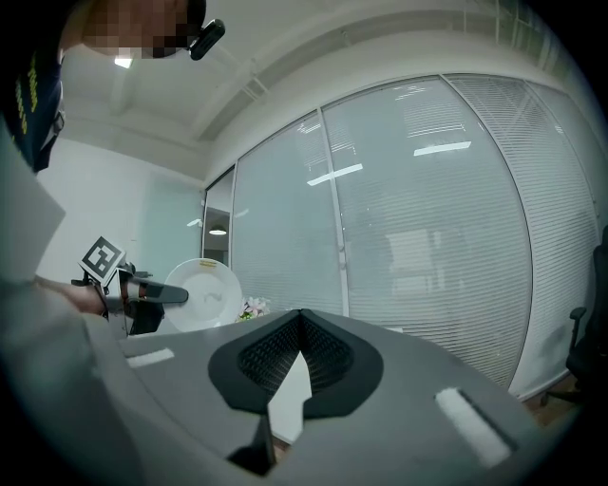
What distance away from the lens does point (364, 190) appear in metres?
0.764

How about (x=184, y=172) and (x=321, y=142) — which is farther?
(x=184, y=172)

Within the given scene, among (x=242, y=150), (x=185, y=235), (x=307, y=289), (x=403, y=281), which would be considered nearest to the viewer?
(x=403, y=281)

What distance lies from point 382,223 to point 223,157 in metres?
2.223

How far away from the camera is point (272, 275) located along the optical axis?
3.460ft

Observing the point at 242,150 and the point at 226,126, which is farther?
the point at 226,126

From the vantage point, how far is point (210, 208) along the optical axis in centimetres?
207.6

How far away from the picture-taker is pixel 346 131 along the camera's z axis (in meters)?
0.854

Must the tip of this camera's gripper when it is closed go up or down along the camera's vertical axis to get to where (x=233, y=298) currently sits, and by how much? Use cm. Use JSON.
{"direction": "down", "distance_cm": 6.5}

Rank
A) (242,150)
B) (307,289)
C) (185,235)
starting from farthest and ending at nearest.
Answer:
(185,235) → (242,150) → (307,289)

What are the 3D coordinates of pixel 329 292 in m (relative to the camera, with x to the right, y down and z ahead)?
(0.161, 0.320, 0.812)

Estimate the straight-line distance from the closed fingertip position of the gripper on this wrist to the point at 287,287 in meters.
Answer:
0.918

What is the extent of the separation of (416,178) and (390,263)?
1.562ft

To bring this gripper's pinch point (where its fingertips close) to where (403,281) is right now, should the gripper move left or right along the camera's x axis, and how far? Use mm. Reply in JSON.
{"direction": "right", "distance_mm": 511}

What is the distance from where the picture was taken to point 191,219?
182.5cm

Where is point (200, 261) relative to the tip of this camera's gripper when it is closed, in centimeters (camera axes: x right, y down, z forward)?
(-19.4, -0.8, 14.2)

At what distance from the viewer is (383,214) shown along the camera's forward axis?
69.9 cm

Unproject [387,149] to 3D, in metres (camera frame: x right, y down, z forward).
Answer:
(0.512, -0.540, 0.704)

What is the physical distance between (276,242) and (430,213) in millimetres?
982

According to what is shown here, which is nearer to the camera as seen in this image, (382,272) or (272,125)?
(382,272)

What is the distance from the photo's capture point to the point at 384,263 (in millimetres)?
672

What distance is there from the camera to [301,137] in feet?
3.488

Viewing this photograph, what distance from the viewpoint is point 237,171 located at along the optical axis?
151.4 cm

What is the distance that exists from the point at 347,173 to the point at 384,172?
22.4 cm

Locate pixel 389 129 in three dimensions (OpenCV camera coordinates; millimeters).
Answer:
(555, -700, 696)

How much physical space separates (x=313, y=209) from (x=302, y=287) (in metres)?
0.519

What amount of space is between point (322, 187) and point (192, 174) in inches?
89.55
